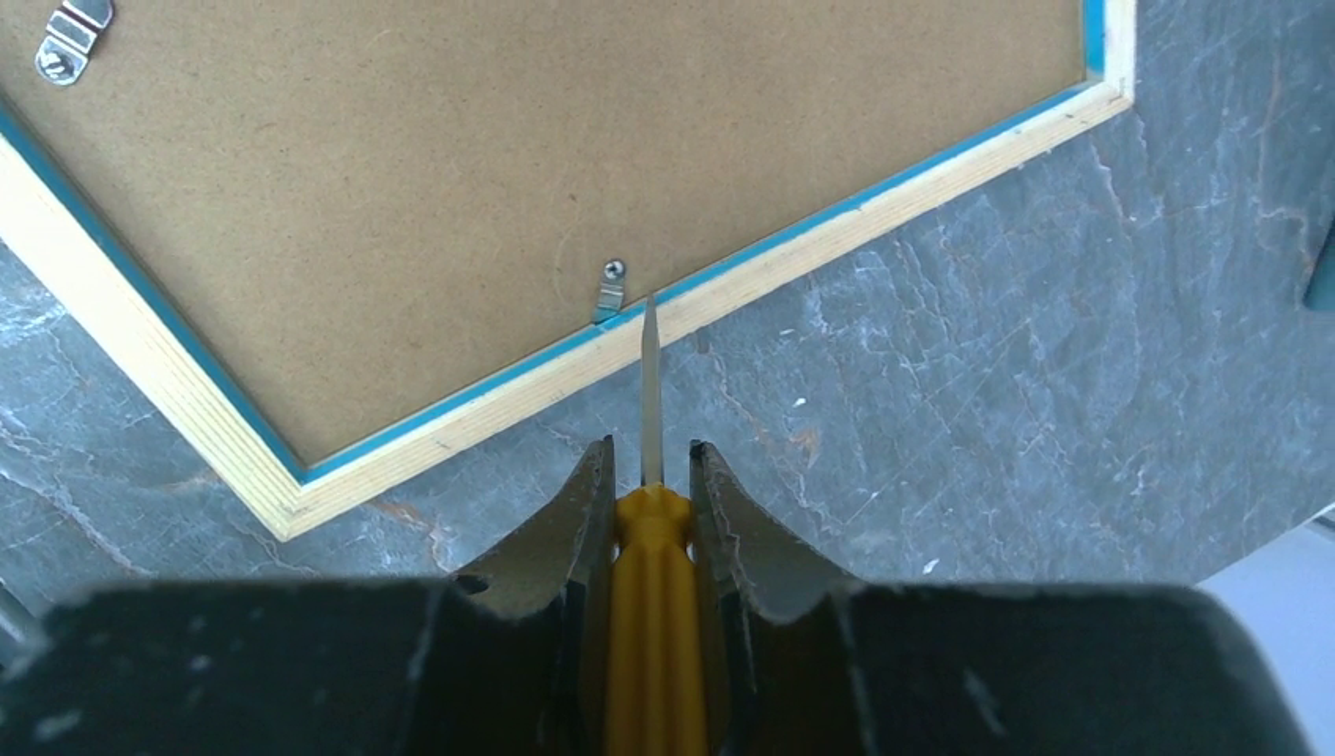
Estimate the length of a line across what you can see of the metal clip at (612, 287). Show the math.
Actual size ≈ 2.1 cm
Edges: (605, 321), (618, 259)
Size in the image = √((618 - 605)² + (321 - 259)²) = 63 px
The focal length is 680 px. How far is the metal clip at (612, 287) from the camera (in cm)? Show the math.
Distance = focal length · actual size / size in the image = 680 · 2.1 / 63 = 22.7 cm
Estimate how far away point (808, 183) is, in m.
0.23
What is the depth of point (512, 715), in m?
0.05
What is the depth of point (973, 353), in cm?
30.3
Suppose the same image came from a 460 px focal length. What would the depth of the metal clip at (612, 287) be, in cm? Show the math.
Distance = focal length · actual size / size in the image = 460 · 2.1 / 63 = 15.3 cm
